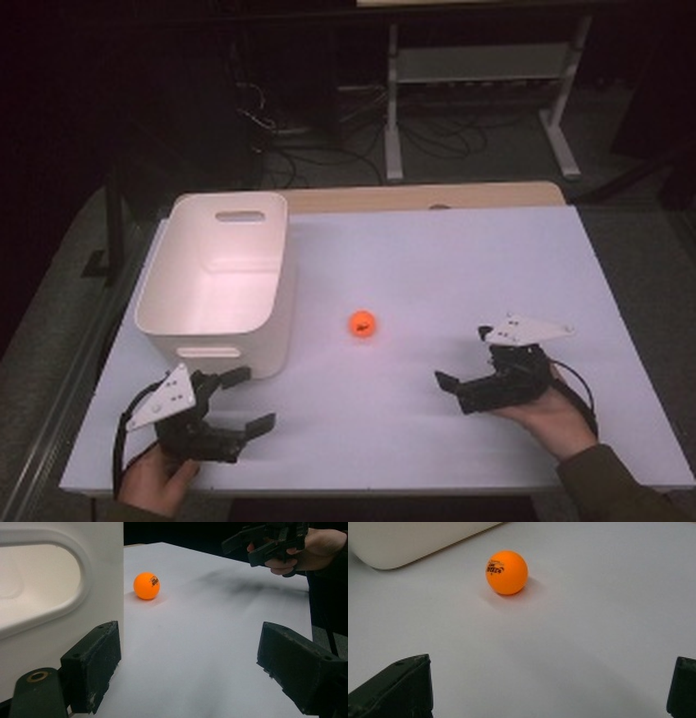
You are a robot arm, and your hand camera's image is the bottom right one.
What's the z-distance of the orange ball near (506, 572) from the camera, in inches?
The orange ball near (506, 572) lies at roughly 8.3 in from the camera.
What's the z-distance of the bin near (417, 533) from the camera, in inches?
The bin near (417, 533) lies at roughly 10.4 in from the camera.
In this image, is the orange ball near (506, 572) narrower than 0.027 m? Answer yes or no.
No.
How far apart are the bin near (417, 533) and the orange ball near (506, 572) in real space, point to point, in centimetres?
A string stretched from the bin near (417, 533) to the orange ball near (506, 572) would measure 13.0 cm.
